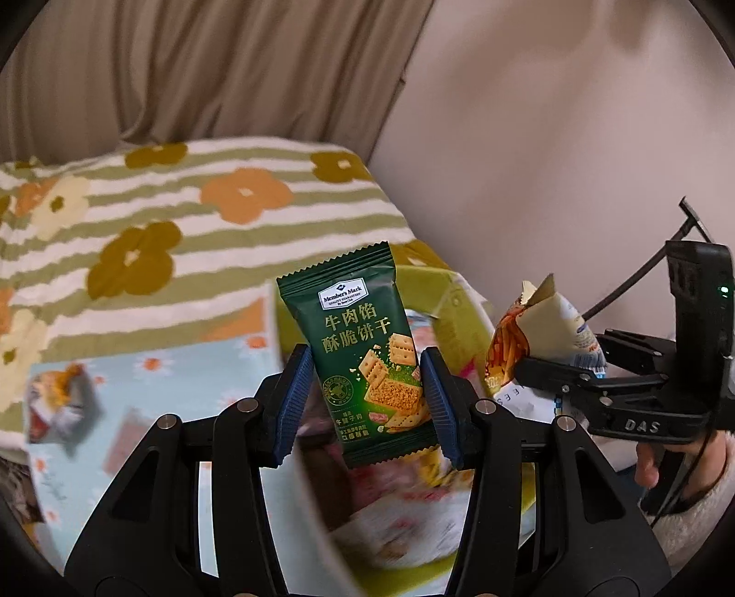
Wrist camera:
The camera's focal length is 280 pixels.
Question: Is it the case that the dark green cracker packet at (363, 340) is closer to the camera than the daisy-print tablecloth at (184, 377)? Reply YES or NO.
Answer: YES

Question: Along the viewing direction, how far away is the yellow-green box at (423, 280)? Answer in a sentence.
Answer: The yellow-green box at (423, 280) sits 35.7 cm from the camera.

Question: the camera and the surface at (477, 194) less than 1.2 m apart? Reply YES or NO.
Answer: YES

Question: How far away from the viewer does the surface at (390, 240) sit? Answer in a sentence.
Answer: The depth of the surface at (390, 240) is 82.9 cm.

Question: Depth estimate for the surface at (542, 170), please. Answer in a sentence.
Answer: The surface at (542, 170) sits 63.4 cm from the camera.

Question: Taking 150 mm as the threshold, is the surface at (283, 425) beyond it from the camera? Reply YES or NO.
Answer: NO

